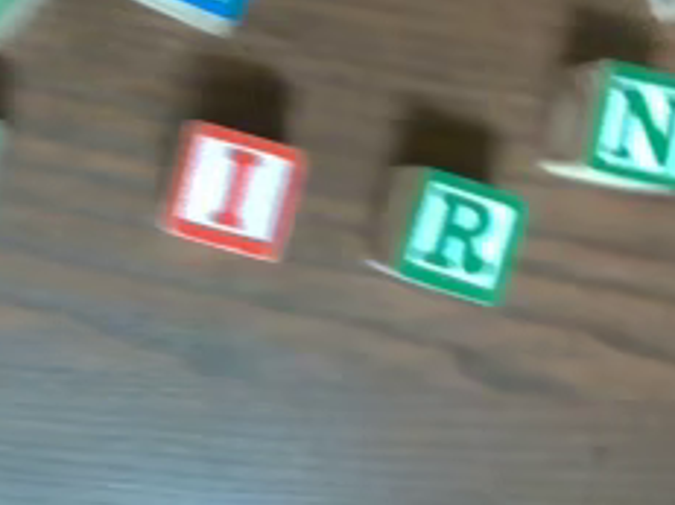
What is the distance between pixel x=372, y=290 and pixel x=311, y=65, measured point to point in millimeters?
68 mm.
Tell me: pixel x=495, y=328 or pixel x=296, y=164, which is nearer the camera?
Pixel x=296, y=164.
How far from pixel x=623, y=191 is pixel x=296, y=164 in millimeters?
109 mm.
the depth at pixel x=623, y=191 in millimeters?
297 mm.
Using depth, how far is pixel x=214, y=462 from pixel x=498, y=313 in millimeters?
94 mm.
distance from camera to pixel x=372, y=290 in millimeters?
284 mm.
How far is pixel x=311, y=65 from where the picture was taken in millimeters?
273 mm.
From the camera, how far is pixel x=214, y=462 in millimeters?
278 mm.
